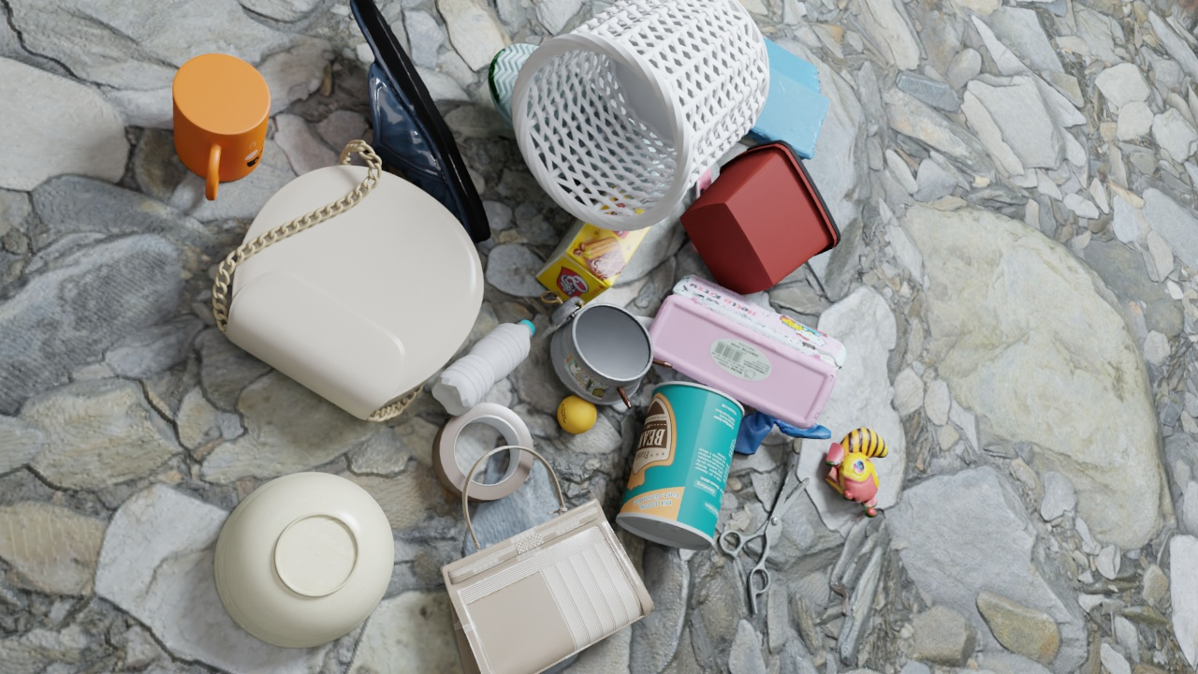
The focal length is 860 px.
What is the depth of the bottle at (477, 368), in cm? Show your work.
Edge pixels: (440, 404), (533, 324)
Physical span ≈ 12.0 cm
Span in the image = √((533 − 440)² + (404 − 324)²) = 123 px
Depth = focal length × physical span / span in the image = 860 × 12.0 / 123 = 83.9 cm
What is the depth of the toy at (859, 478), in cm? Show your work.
Edge pixels: (867, 427), (867, 516)
Physical span ≈ 10.4 cm
Span in the image = 516 − 427 = 89 px
Depth = focal length × physical span / span in the image = 860 × 10.4 / 89 = 100.5 cm
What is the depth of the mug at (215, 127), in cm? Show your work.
Edge pixels: (211, 53), (211, 201)
Physical span ≈ 13.3 cm
Span in the image = 201 − 53 = 148 px
Depth = focal length × physical span / span in the image = 860 × 13.3 / 148 = 77.3 cm
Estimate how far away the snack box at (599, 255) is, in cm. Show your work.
Edge pixels: (536, 279), (648, 227)
Physical span ≈ 13.1 cm
Span in the image = √((648 − 536)² + (279 − 227)²) = 123 px
Depth = focal length × physical span / span in the image = 860 × 13.1 / 123 = 91.6 cm
